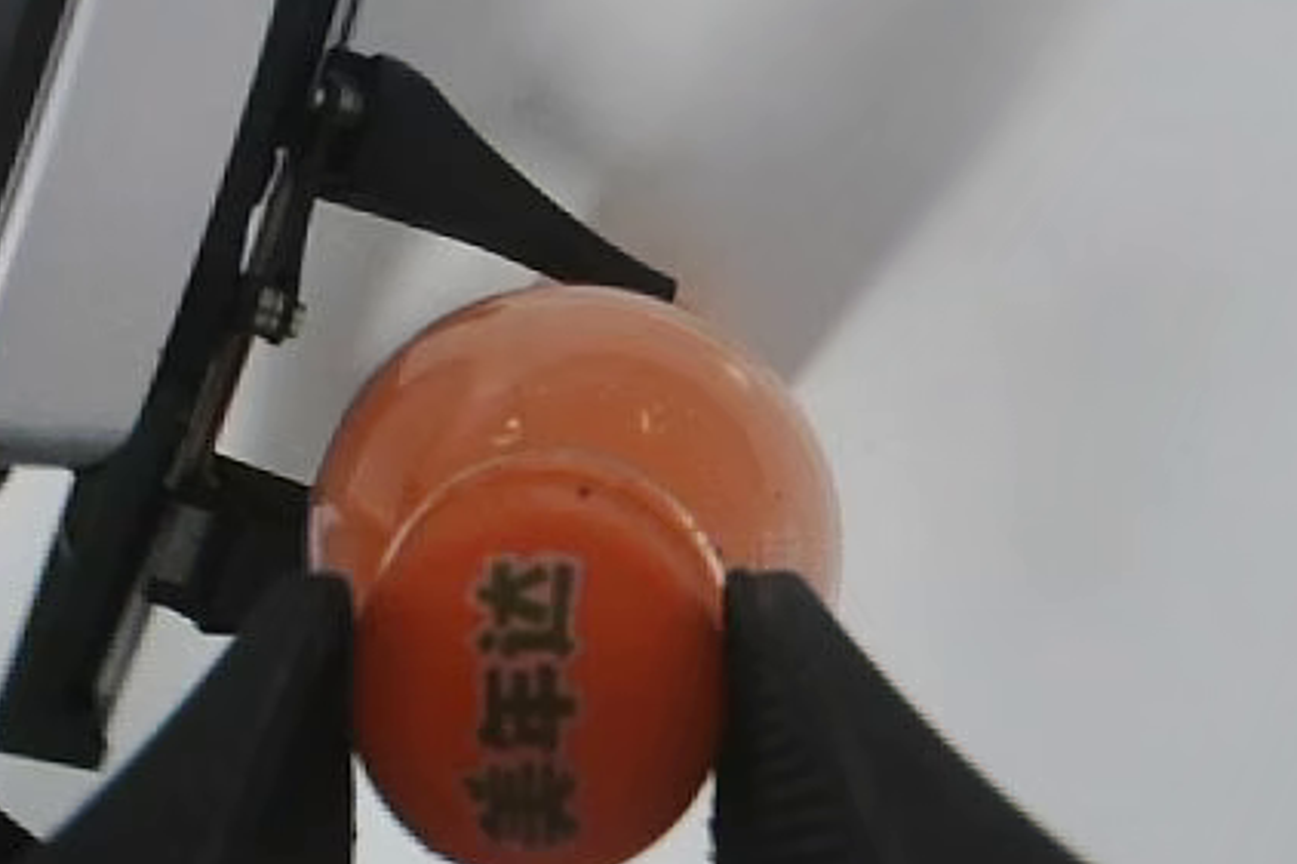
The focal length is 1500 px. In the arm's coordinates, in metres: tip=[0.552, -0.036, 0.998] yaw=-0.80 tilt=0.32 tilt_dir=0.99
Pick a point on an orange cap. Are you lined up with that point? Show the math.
Orange cap: at (536, 674)
Going straight down, the gripper lands at: (543, 694)
Gap right in the picture ≈ 0.000 m
Gap up in the picture ≈ 0.006 m
Picture right, in the arm's axes = (cos(yaw), sin(yaw)) = (cos(-0.80), sin(-0.80)) = (0.697, -0.717)
Picture up, in the arm's axes = (-sin(yaw), cos(yaw)) = (0.717, 0.697)
Move = gap right × picture right + gap up × picture up = 0.000 × (0.697, -0.717) + 0.006 × (0.717, 0.697) = (0.004, 0.004) m
Goal = tip + move = (0.552, -0.036) + (0.004, 0.004) = (0.556, -0.032) m
Length of the move = √(0.004² + 0.004²) = 0.006 m
Lined up (within 0.02 m)? 0.006 < 0.02, so yes
